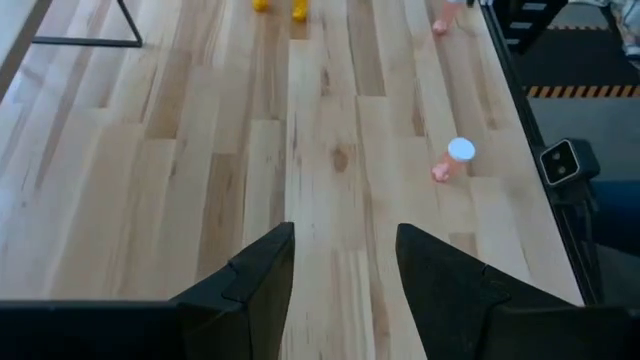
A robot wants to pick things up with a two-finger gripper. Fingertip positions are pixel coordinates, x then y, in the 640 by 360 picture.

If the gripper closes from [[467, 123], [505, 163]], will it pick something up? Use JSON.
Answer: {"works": false, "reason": "misses"}

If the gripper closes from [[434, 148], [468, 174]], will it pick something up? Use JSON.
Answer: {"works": true}

